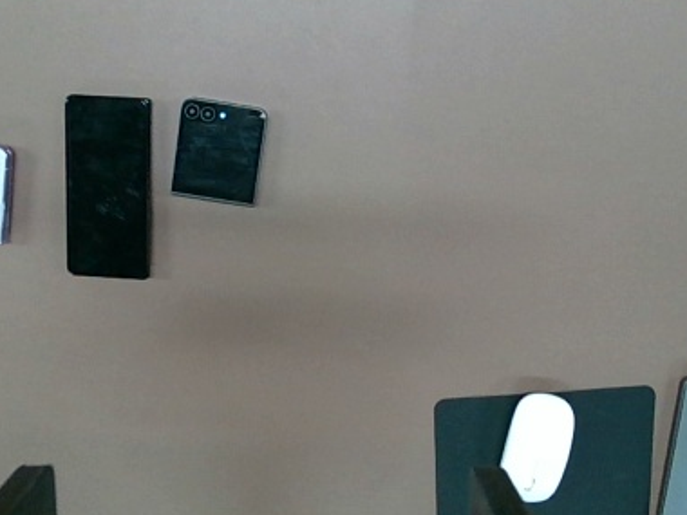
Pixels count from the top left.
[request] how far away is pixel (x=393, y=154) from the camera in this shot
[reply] I'd say 59.8 cm.
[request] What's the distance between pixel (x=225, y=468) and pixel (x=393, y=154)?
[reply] The distance is about 33.8 cm.
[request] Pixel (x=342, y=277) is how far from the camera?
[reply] The depth is 62.7 cm.
